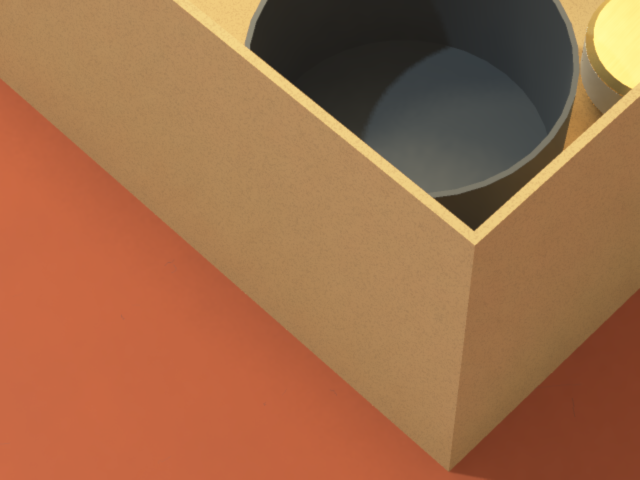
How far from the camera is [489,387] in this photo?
910 mm

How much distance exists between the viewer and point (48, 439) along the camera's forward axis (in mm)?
963

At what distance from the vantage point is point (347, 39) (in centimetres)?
107.2

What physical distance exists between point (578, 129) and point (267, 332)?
211 mm

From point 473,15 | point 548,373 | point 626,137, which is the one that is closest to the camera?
point 626,137

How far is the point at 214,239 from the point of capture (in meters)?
0.988

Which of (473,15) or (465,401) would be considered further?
(473,15)

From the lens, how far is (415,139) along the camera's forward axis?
41.23 inches

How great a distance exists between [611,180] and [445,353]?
107mm

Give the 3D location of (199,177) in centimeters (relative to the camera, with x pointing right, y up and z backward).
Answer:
(-6.0, 3.1, -94.6)

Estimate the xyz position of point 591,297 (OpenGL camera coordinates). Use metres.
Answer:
(0.135, -0.029, -0.945)

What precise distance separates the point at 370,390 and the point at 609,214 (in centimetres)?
16.2

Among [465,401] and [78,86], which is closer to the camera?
[465,401]

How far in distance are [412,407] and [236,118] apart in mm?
175

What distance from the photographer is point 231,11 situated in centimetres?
109.9

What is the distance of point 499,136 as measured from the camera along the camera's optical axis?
104.8cm

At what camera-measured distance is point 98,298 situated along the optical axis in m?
1.005

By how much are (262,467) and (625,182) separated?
0.774 feet

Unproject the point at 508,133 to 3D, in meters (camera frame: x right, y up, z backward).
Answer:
(0.104, 0.059, -1.049)

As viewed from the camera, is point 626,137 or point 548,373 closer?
point 626,137

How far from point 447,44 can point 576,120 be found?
0.086 m

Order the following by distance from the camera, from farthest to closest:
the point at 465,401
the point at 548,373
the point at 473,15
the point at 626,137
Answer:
the point at 473,15 > the point at 548,373 > the point at 465,401 > the point at 626,137

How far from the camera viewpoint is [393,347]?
0.899 metres
